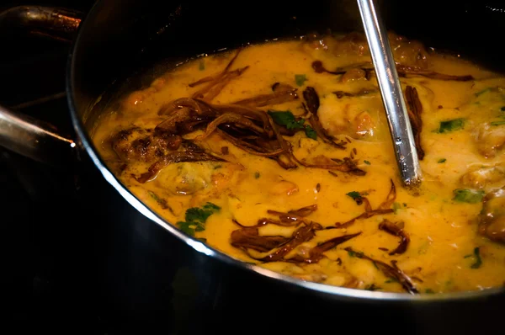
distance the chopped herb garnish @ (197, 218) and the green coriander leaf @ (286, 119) 87 mm
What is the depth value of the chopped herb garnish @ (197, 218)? 420 mm
